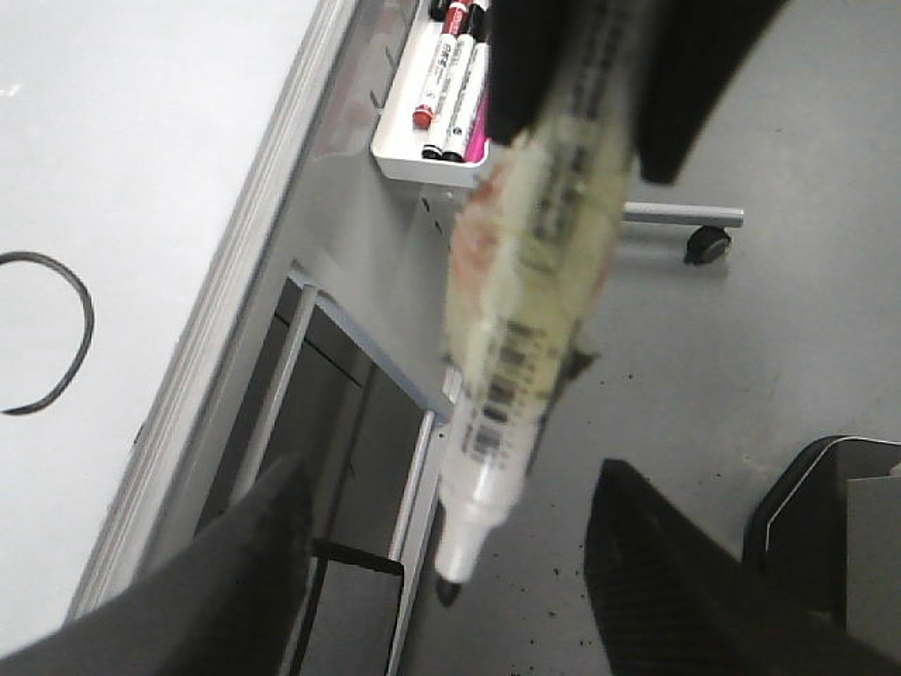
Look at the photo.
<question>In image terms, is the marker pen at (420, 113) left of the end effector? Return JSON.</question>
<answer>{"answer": true}</answer>
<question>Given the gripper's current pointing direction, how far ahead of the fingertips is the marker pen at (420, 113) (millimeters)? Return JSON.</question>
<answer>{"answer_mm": 419}</answer>
